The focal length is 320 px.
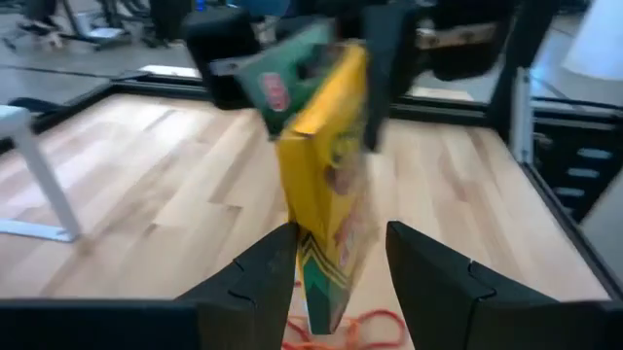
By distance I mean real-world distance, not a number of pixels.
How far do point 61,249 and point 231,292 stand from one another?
0.34m

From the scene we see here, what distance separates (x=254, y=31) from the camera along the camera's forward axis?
7.49 inches

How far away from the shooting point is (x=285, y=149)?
8.1 cm

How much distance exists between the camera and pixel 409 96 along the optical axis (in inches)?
24.15

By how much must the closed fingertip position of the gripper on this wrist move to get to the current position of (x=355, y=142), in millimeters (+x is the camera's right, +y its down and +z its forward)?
(5, -32, 7)

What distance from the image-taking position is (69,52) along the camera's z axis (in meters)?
3.74

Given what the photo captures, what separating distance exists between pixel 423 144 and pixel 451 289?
0.47m

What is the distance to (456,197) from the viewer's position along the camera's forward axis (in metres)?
0.39

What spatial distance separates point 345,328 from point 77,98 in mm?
614

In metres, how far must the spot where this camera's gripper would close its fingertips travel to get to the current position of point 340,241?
0.006

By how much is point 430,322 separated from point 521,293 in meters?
0.02

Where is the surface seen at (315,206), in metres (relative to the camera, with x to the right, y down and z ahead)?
(0.000, 0.009, 0.096)

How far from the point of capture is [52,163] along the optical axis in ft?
1.39

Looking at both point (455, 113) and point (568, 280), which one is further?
point (455, 113)

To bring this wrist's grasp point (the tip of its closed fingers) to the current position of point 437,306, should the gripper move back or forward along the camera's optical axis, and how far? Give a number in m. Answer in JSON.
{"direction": "back", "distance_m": 0.037}

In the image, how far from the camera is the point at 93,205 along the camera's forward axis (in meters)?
0.36

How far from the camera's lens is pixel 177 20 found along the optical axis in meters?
4.03

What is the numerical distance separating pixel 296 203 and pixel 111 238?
12.04 inches

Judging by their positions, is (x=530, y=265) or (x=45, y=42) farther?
(x=45, y=42)

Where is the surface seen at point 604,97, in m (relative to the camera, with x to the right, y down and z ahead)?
(2.753, -0.763, 2.955)

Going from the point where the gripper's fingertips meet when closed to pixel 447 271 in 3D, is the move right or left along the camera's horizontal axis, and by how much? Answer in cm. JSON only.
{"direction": "right", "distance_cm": 1.9}

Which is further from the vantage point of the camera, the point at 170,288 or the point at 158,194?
the point at 158,194

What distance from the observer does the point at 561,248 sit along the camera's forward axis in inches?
12.98

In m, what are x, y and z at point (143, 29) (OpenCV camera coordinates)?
(-2.344, -2.042, 4.286)

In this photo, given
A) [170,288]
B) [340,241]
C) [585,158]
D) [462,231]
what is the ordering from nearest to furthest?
[340,241] → [170,288] → [462,231] → [585,158]

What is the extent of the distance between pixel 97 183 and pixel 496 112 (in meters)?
0.62

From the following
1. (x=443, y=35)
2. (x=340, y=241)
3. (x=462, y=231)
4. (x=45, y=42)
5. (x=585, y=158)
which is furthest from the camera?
(x=45, y=42)
